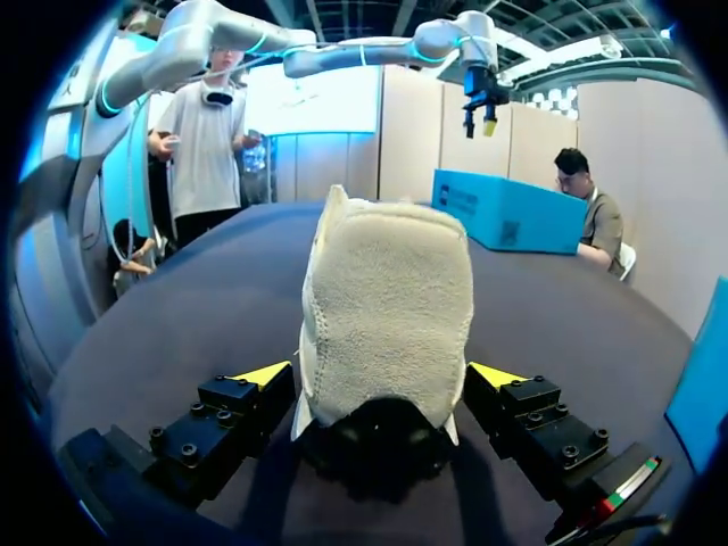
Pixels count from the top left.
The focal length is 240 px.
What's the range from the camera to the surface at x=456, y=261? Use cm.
6.0cm.

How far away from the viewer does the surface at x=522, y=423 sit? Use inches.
2.1in.

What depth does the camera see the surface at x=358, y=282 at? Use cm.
6.2cm.

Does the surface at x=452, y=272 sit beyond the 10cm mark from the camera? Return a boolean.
False

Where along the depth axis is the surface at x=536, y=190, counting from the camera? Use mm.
374mm.

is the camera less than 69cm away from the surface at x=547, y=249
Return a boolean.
True

